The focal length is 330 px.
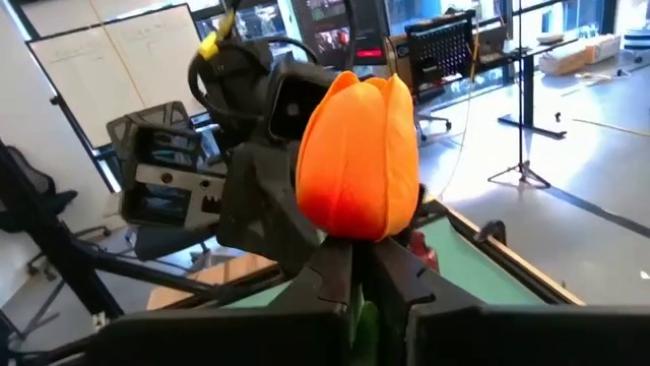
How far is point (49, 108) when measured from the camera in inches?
110.00

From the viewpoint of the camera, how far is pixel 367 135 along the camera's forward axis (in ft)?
0.30

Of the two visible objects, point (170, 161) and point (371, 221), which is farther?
point (170, 161)

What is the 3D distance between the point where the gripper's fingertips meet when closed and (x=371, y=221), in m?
0.02

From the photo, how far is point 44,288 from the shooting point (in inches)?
109.55

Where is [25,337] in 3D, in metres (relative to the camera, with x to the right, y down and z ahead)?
(-2.098, 1.057, 2.245)

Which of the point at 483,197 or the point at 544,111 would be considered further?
the point at 544,111

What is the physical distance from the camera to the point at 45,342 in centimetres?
215.1

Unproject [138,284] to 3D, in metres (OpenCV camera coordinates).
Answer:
(-1.434, 0.752, 2.427)

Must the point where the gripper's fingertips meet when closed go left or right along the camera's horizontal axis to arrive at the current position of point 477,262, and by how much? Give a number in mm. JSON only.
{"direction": "right", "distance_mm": 273}

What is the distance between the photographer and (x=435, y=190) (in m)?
2.61

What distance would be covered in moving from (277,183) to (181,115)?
2.12 metres

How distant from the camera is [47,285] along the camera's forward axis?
280.9 cm

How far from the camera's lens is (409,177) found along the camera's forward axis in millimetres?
96

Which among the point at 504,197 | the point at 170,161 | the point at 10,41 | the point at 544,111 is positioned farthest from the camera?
the point at 544,111

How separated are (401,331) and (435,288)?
0.01 meters

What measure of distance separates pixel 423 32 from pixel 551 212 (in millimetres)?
1405

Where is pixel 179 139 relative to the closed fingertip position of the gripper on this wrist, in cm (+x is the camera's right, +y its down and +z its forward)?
(-9.5, -4.2, 7.3)

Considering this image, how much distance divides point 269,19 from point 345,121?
3.42m

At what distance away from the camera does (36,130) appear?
2.84m

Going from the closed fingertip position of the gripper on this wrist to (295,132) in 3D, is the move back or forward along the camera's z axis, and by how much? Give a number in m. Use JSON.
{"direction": "forward", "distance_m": 0.106}

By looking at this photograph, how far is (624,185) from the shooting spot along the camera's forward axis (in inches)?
81.89

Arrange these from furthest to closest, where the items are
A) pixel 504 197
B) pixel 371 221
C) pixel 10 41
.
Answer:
pixel 10 41 > pixel 504 197 > pixel 371 221

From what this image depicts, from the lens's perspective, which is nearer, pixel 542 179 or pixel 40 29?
pixel 542 179

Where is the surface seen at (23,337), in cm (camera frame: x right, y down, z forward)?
(-211.2, 105.6, 224.5)

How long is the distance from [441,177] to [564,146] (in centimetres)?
103.6

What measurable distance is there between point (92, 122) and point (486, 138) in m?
3.63
